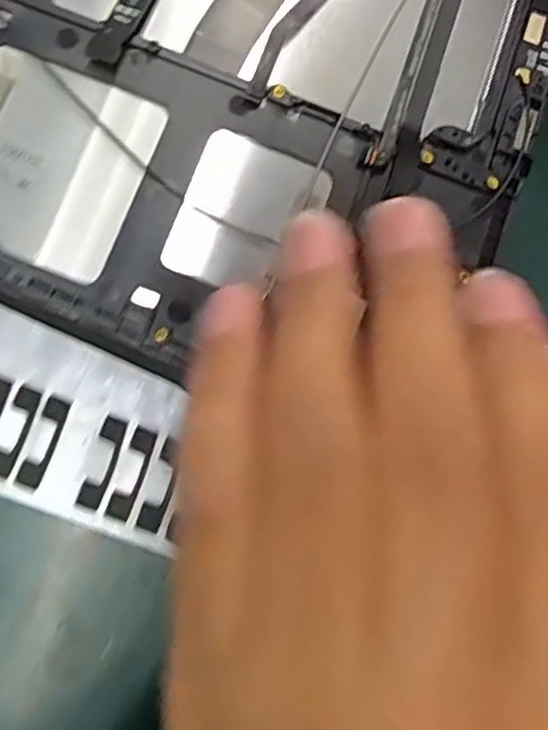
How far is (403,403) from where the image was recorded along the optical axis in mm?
102

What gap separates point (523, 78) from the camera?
0.14 meters

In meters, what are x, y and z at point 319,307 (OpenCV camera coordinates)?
(0.007, -0.011, 0.110)

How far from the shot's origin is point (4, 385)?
15.7 centimetres

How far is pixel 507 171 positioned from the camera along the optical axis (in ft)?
0.47

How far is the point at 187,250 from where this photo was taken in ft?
0.45

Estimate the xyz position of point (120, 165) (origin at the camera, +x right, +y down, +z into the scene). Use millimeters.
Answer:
(-32, -43, 134)

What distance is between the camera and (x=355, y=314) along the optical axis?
0.11m

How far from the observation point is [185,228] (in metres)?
0.14

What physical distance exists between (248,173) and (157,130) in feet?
0.07

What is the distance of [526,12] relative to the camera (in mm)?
143

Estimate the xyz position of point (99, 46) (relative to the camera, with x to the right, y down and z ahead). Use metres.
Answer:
(-0.037, -0.068, 0.128)

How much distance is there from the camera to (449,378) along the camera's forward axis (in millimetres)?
103
